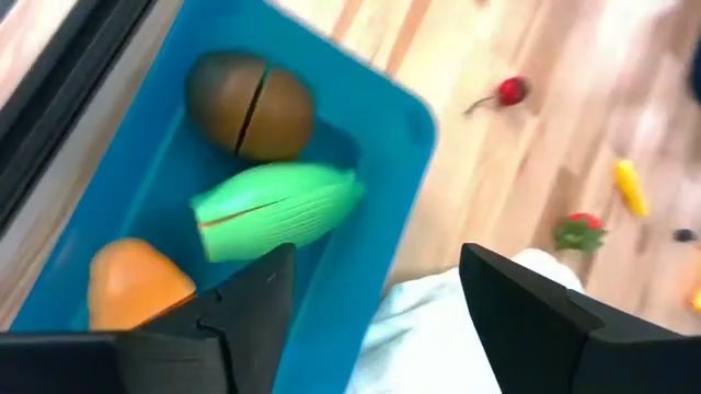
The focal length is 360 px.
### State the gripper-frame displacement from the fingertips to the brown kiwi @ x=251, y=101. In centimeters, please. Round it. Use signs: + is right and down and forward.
[-6, -4, 7]

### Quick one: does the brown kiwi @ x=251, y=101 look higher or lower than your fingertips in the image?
higher

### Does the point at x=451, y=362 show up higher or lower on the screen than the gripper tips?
lower

